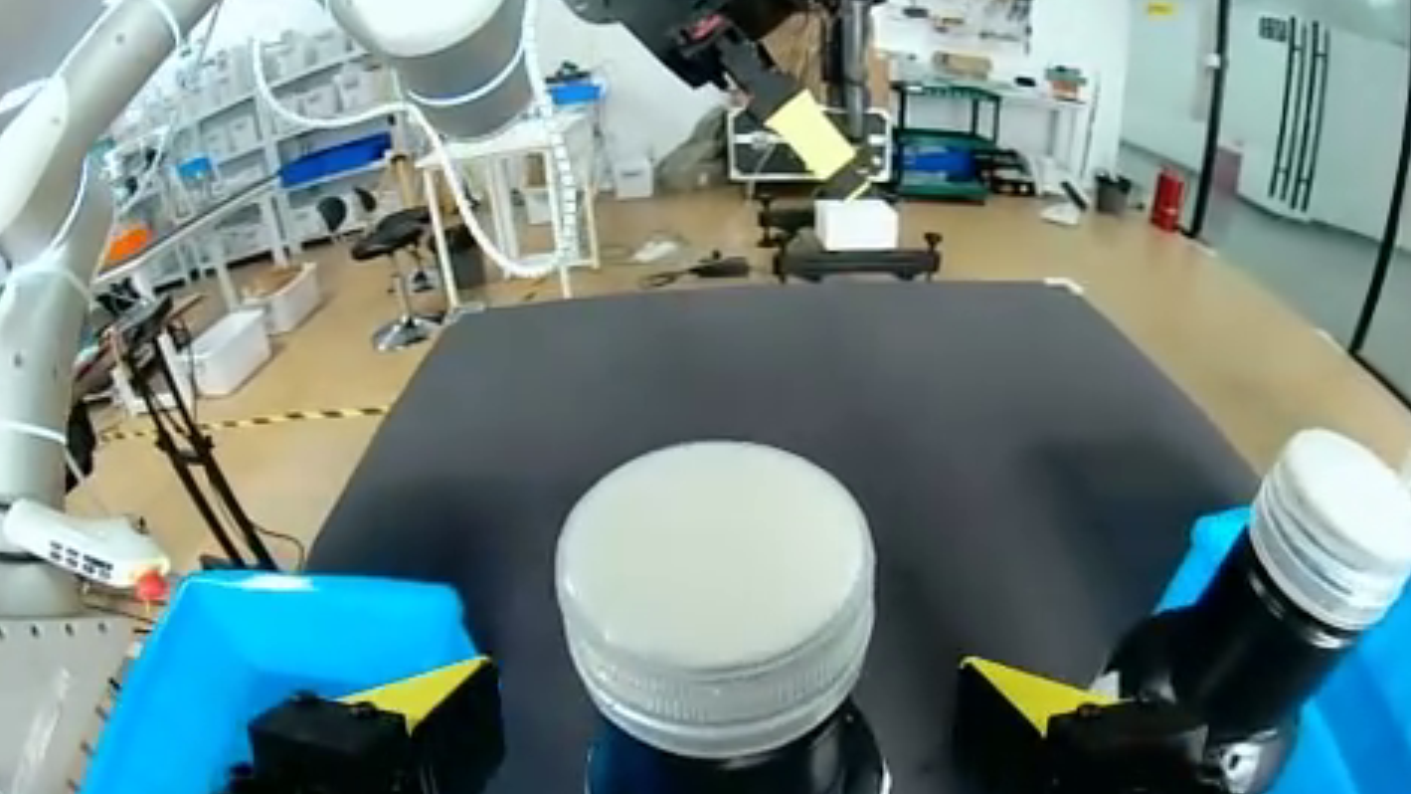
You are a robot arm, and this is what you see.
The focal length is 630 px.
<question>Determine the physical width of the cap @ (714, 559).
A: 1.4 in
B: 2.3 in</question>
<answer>A</answer>
